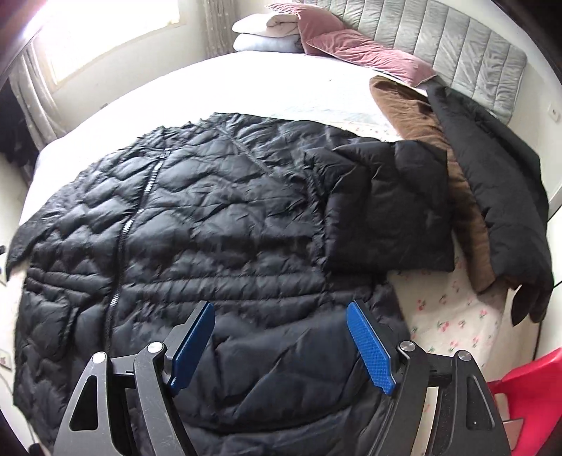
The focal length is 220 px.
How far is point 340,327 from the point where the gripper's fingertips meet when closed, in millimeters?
54

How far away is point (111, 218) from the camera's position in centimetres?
23.8

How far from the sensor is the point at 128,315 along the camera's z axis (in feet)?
0.581

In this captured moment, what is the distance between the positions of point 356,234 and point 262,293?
0.323ft

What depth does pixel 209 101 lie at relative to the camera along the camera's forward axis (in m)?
0.531

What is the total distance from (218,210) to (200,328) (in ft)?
0.570

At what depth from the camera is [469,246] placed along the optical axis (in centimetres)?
21.1

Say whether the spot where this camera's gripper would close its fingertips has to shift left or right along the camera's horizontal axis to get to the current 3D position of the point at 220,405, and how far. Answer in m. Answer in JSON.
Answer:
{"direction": "left", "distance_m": 0.042}

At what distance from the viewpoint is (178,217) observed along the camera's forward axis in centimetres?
23.8

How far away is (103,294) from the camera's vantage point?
185mm

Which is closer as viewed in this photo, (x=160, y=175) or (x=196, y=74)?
(x=160, y=175)

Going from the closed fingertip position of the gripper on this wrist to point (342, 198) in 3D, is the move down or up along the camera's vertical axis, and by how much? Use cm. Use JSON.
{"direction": "up", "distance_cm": 8.0}

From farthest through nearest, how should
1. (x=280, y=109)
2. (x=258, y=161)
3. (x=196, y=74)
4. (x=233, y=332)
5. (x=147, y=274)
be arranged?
(x=196, y=74), (x=280, y=109), (x=258, y=161), (x=147, y=274), (x=233, y=332)

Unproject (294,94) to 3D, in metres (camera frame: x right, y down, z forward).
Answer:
(0.041, -0.445, 0.525)

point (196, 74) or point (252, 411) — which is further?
point (196, 74)

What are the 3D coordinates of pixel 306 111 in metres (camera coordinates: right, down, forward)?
(0.061, -0.325, 0.452)

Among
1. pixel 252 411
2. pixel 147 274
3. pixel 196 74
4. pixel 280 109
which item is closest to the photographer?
pixel 252 411

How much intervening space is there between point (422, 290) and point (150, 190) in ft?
1.263

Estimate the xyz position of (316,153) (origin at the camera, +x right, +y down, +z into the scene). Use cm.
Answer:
(3.6, -9.5, 20.6)

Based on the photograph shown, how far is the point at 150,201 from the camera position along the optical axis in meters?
0.259

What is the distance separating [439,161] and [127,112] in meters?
1.039

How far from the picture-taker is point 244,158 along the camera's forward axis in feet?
0.969

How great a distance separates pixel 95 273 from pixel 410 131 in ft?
1.931

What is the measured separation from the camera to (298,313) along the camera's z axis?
0.177 m

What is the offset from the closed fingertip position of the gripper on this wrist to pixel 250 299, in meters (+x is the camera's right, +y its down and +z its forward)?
(-0.027, 0.010, 0.057)

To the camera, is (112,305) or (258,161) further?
(258,161)

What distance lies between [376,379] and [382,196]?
0.560ft
